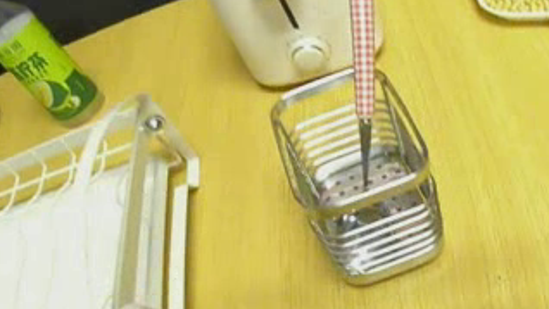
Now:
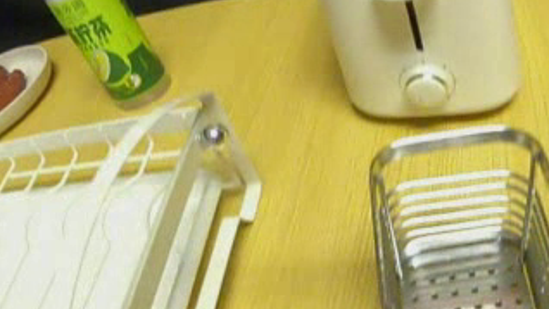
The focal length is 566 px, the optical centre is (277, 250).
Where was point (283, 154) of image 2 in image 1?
[211, 132]
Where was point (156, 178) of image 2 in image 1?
[115, 171]
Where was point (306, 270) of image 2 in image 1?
[247, 212]
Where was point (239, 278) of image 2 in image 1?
[197, 229]
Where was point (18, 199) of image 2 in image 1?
[3, 216]
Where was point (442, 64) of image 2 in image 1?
[317, 35]
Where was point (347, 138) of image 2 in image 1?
[258, 108]
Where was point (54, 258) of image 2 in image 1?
[46, 251]
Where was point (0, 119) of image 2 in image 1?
out of view
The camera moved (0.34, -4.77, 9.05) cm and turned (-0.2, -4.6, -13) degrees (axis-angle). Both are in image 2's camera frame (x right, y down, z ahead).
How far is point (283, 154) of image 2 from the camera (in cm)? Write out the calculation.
Match in image 1: (211, 132)
Lens distortion: too large to triangulate
Depth ≈ 39.2 cm
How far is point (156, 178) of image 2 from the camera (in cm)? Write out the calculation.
Match in image 1: (115, 171)
Lens distortion: too large to triangulate
Depth ≈ 40.4 cm
